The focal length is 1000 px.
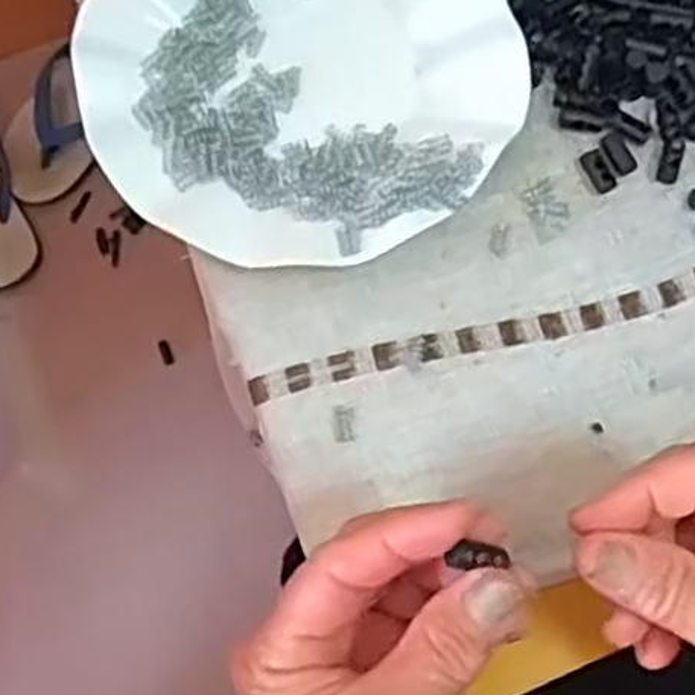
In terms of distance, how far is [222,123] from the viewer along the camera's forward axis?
419 mm

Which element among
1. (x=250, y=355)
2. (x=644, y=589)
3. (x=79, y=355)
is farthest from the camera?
(x=79, y=355)

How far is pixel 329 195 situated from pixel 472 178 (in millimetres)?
58

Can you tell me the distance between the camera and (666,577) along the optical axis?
0.309 m

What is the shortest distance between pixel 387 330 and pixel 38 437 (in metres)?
0.599

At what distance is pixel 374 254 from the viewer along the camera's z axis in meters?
0.398

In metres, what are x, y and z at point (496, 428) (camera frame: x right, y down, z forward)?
(0.058, 0.031, 0.400)

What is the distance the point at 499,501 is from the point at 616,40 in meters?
0.202

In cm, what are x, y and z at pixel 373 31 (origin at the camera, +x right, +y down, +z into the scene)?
(1.2, -14.1, 44.1)

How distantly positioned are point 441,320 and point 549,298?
45mm

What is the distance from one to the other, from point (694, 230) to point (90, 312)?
0.661 meters

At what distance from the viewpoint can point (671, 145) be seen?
0.428 metres

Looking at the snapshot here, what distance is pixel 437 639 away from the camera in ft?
0.983

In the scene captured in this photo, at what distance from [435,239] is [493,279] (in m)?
0.029

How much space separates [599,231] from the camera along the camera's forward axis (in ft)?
1.381

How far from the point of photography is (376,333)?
0.410 meters

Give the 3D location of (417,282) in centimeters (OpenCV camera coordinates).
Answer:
(2.9, -2.7, 41.4)

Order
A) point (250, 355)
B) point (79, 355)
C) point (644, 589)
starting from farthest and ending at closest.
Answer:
point (79, 355), point (250, 355), point (644, 589)

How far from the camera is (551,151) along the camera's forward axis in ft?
1.410

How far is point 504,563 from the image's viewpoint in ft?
1.028

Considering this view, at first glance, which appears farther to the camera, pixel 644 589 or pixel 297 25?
pixel 297 25

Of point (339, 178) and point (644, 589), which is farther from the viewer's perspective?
point (339, 178)

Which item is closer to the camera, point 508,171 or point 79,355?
point 508,171
